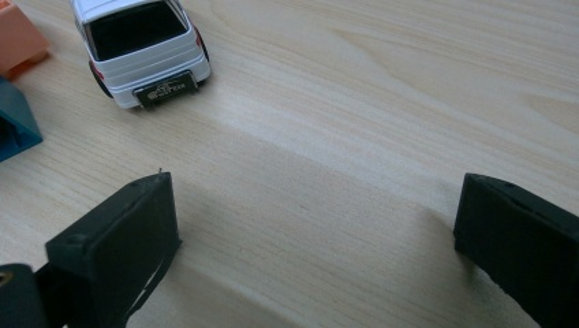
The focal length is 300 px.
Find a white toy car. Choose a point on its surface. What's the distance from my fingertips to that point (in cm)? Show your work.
Where the fingertips would meet: pixel (312, 181), depth ≈ 11.2 cm
White toy car: pixel (144, 41), depth ≈ 10.2 cm
Ahead = object depth - fingertip depth = 10.2 - 11.2 = -1.0 cm
Right of the fingertips ≈ -5.9 cm
Down from the fingertips ≈ -4.9 cm
Total distance = √(ahead² + right² + down²) = √((-1.0)² + (-5.9)² + (-4.9)²) = 7.7 cm
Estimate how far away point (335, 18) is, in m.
0.147
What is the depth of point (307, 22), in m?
0.145
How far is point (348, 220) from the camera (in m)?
0.099
